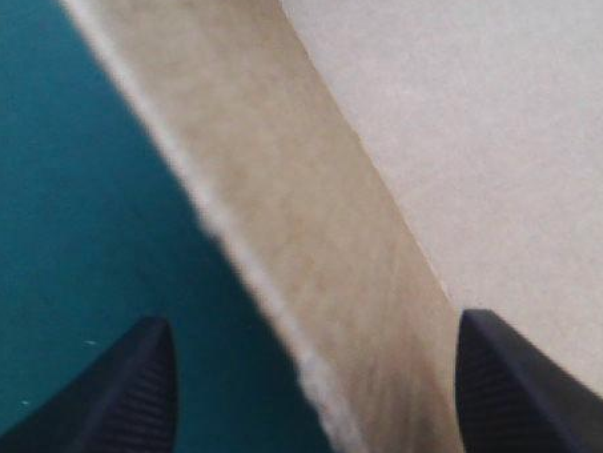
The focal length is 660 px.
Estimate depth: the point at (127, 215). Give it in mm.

198mm

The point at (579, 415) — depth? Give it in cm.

8cm

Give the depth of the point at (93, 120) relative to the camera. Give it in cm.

19cm

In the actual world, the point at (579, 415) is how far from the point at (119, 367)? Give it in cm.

6cm

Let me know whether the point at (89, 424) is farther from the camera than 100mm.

no

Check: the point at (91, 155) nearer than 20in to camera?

yes

